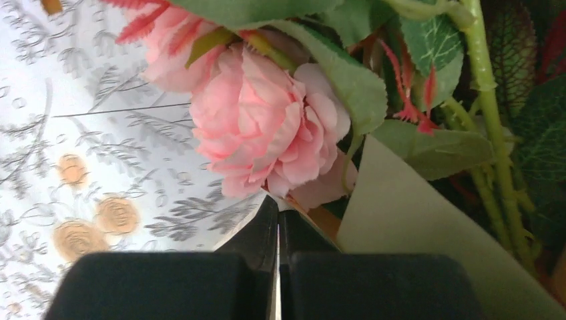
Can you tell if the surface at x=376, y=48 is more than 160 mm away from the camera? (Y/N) N
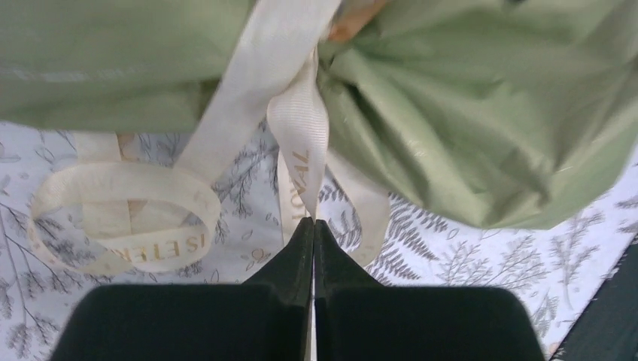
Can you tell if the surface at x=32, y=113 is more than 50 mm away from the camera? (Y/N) Y
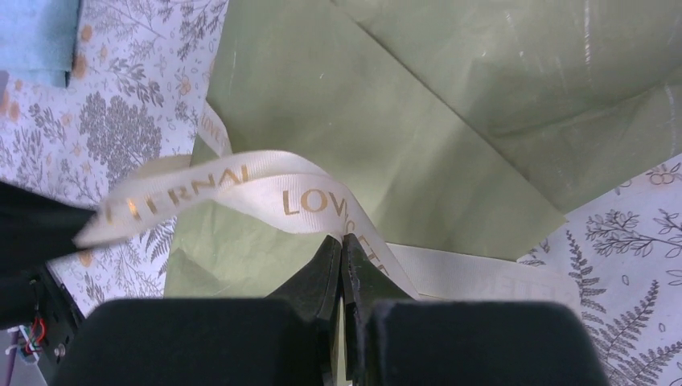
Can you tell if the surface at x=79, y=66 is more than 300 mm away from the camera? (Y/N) Y
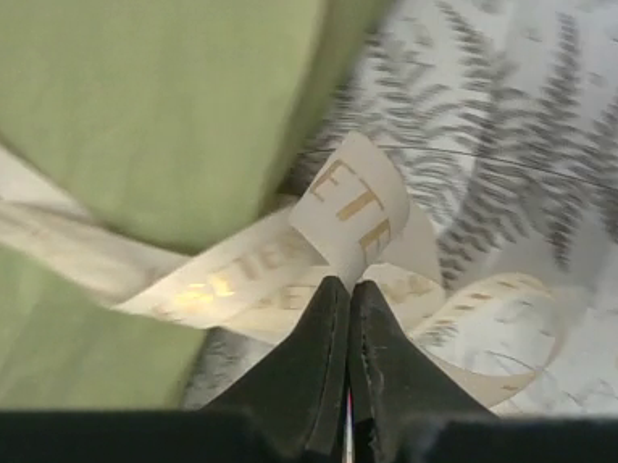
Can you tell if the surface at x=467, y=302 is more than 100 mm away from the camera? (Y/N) Y
